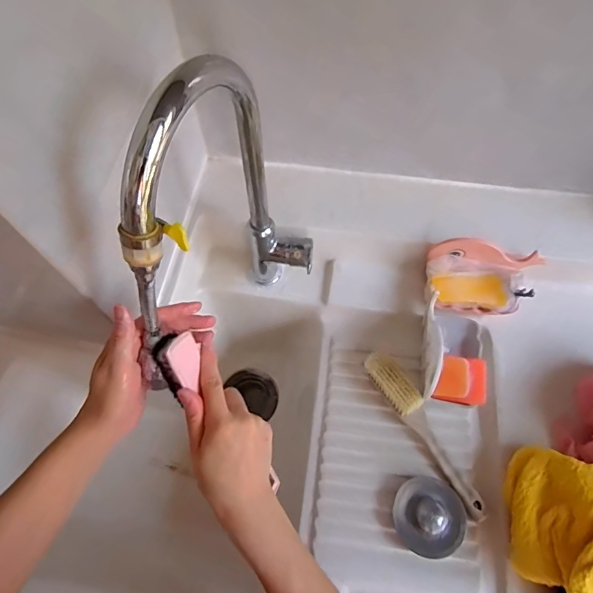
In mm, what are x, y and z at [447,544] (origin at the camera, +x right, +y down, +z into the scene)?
(172, 283, 472)

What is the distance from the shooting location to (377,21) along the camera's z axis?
49.7 centimetres

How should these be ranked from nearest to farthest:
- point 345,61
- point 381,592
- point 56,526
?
point 56,526 < point 381,592 < point 345,61

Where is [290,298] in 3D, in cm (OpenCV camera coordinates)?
(-1.0, 0.3, 64.2)

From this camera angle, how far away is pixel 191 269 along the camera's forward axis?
0.627 m

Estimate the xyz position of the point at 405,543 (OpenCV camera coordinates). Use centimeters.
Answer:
(12.6, 28.6, 48.0)

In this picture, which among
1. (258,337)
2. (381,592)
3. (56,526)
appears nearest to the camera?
(56,526)

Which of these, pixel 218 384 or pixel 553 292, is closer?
pixel 218 384

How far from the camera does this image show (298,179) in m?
0.636

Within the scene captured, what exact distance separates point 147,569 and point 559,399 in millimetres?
664

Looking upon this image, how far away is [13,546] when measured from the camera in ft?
1.124

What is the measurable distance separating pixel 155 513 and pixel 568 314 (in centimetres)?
71.9

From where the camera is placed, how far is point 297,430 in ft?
2.403

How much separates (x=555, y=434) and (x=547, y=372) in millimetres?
93

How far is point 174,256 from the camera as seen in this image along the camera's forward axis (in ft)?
1.948

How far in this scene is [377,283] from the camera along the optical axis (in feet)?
2.026

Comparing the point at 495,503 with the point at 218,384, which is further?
the point at 495,503

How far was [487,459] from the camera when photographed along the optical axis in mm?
525

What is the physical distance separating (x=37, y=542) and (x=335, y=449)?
12.95 inches

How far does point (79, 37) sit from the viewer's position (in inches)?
13.09

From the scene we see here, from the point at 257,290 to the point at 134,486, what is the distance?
0.371 metres

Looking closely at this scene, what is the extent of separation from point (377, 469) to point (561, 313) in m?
0.369

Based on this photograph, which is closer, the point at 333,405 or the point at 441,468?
the point at 441,468
